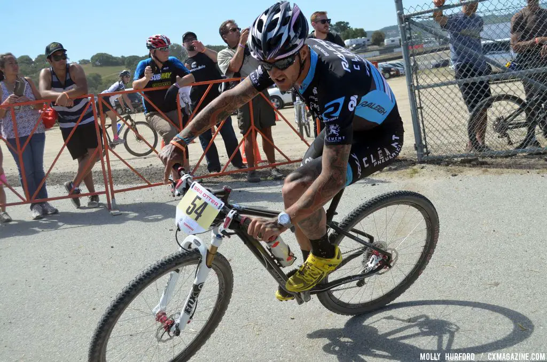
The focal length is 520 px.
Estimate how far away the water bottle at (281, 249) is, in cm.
330.9
